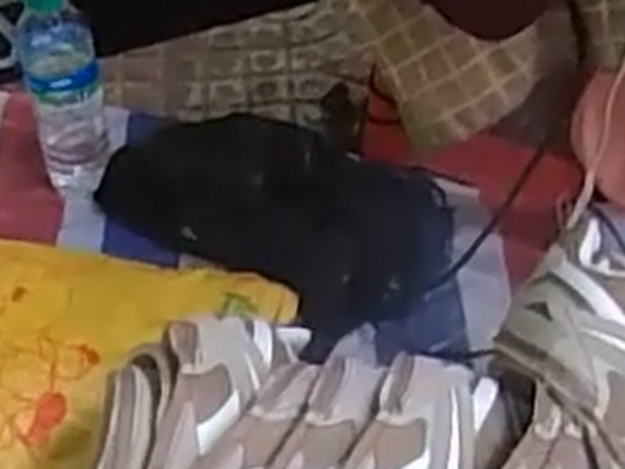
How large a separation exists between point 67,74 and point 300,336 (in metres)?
0.34

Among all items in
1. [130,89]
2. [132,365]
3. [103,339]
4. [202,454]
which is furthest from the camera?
[130,89]

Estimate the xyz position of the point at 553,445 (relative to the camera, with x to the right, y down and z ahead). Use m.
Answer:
(0.141, 0.124, 0.704)

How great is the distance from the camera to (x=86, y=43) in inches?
40.07

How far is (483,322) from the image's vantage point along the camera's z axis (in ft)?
3.31

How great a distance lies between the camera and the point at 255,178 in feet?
3.35

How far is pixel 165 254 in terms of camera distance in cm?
104.9

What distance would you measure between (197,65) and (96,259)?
30.4 centimetres

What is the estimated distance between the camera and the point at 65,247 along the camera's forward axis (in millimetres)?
1018

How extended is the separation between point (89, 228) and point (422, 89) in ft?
1.02

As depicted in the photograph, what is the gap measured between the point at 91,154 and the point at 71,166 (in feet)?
0.07

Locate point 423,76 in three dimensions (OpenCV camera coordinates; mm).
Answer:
(90, -128, 978)

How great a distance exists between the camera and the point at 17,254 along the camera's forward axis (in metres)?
1.00

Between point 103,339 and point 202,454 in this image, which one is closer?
point 202,454

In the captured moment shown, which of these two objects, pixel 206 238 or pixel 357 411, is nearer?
pixel 357 411

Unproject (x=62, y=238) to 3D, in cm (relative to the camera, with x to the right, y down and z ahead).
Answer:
(-21.7, 0.4, 103.0)

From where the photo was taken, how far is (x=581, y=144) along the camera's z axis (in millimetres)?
962

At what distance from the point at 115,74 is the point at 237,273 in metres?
0.33

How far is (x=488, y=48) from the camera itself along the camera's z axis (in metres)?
0.95

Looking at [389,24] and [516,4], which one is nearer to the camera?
[516,4]

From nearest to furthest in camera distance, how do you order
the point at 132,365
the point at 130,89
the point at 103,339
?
1. the point at 132,365
2. the point at 103,339
3. the point at 130,89

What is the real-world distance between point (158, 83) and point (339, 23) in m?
0.21

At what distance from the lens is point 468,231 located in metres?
1.02
